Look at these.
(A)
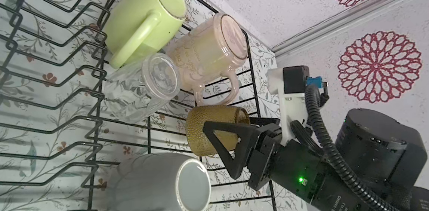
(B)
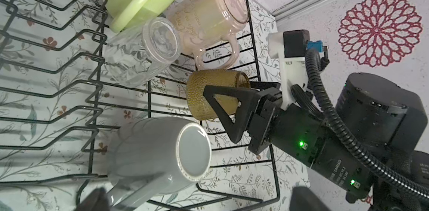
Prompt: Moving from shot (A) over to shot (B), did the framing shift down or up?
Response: Down.

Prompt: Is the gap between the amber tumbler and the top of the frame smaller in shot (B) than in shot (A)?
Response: Yes.

